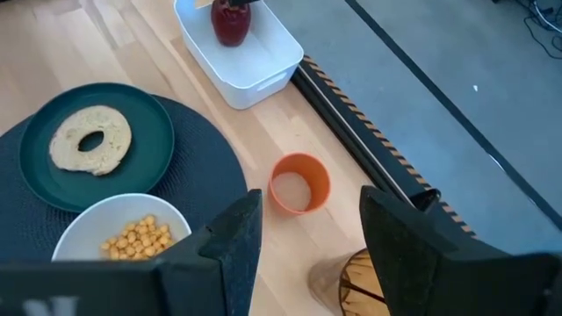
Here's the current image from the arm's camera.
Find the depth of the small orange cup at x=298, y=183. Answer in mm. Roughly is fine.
I'd estimate 442 mm.
